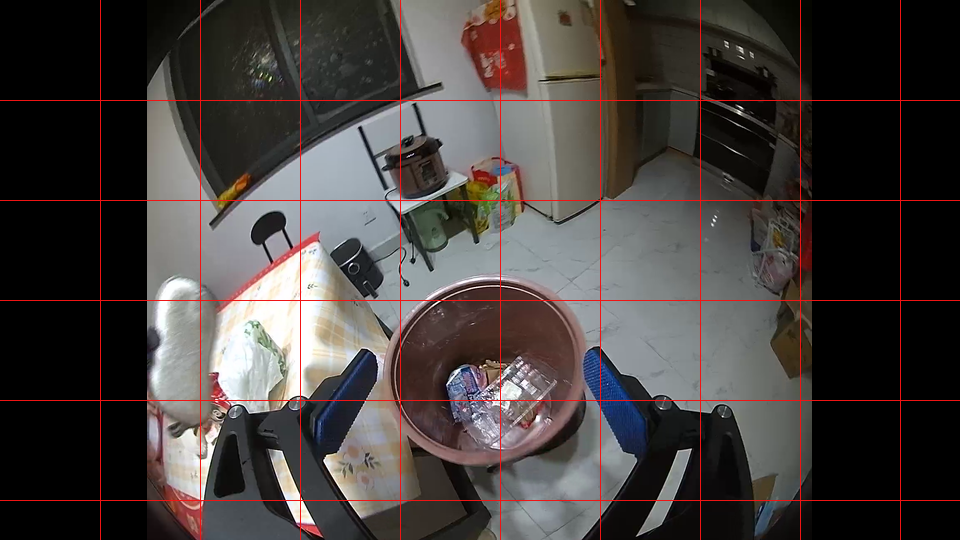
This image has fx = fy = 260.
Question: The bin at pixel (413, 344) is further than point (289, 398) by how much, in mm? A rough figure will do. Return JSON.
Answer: {"value_mm": 131}

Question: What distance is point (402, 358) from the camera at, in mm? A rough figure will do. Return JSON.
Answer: {"value_mm": 332}

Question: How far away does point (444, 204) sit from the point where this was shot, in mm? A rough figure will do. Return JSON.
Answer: {"value_mm": 1532}

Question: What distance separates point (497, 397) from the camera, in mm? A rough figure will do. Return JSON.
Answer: {"value_mm": 426}

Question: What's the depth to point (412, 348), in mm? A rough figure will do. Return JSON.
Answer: {"value_mm": 356}

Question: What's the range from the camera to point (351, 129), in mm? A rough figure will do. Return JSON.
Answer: {"value_mm": 1097}

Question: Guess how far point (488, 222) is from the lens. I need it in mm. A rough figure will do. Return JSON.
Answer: {"value_mm": 1530}

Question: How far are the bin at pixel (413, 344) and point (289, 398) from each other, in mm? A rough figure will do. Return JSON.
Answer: {"value_mm": 199}

